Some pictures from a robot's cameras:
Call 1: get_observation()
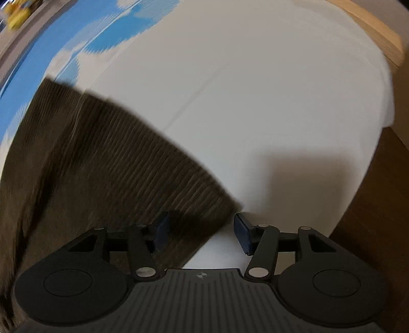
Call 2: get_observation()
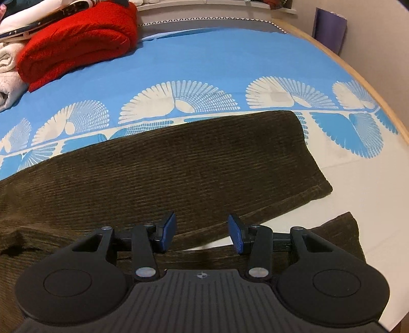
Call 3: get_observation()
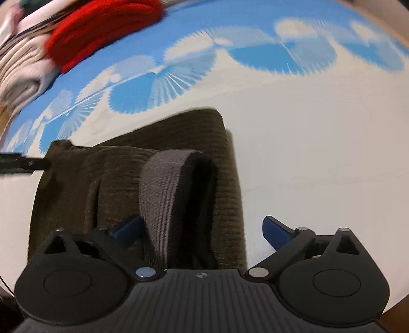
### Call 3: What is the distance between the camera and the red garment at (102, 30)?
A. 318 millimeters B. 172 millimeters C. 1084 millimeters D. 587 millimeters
D. 587 millimeters

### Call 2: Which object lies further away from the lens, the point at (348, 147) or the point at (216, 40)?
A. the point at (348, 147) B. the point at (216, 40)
B. the point at (216, 40)

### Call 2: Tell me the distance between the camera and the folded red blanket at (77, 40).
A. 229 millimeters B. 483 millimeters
B. 483 millimeters

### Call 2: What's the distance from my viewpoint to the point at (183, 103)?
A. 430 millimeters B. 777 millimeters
A. 430 millimeters

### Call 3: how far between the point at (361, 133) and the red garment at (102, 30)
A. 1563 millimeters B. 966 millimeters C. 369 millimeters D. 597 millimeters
B. 966 millimeters

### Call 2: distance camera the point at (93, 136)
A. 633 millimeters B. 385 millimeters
B. 385 millimeters

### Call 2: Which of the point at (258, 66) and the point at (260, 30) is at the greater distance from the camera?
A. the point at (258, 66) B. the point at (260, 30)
B. the point at (260, 30)

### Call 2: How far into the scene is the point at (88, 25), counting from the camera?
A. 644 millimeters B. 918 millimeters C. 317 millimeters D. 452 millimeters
D. 452 millimeters

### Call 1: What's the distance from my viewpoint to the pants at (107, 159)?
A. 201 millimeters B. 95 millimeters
A. 201 millimeters

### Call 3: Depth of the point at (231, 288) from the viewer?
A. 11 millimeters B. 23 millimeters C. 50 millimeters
C. 50 millimeters

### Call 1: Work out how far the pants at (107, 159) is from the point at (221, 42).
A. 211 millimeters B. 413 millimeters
A. 211 millimeters

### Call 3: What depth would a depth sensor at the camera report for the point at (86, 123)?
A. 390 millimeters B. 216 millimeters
A. 390 millimeters

